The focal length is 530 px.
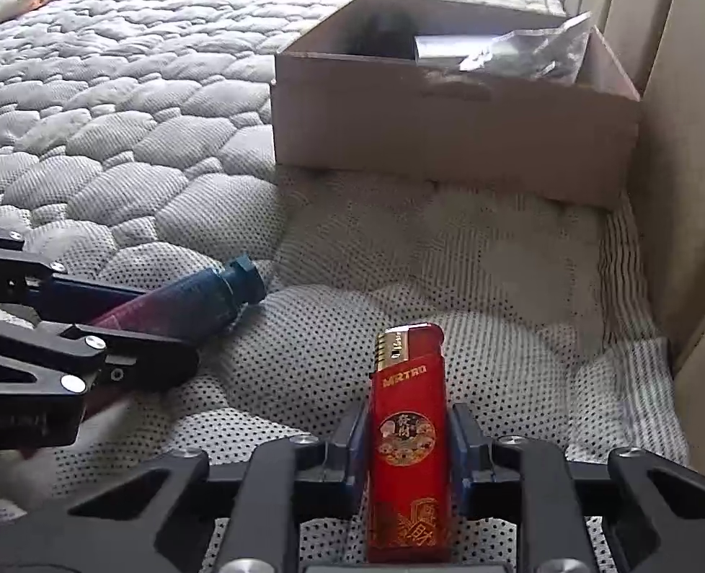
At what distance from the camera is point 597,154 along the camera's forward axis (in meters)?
0.253

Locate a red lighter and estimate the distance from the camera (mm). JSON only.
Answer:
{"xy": [407, 451], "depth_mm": 123}

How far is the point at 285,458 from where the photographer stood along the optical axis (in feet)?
0.286

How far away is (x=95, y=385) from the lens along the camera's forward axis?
153mm

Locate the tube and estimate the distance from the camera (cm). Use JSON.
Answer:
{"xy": [211, 292], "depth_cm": 20.3}

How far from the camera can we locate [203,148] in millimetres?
330

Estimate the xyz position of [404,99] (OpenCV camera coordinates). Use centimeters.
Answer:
(2.5, -9.5, 26.1)

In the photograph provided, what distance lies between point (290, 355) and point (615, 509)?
13.8 cm

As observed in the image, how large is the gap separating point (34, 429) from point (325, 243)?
0.164 metres

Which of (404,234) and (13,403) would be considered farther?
(404,234)

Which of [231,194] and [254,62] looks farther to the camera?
[254,62]

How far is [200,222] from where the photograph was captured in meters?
0.262

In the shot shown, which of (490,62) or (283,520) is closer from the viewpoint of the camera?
(283,520)

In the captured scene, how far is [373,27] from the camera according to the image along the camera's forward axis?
15.81 inches

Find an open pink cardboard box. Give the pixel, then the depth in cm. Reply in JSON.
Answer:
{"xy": [435, 141], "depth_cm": 27.2}

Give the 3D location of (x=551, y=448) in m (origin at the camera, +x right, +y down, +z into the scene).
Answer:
(0.035, 0.029, 0.088)

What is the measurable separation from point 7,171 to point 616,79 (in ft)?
1.345

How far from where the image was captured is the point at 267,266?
0.250 metres

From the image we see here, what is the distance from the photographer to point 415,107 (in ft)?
0.861

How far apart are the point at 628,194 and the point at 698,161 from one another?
101 millimetres
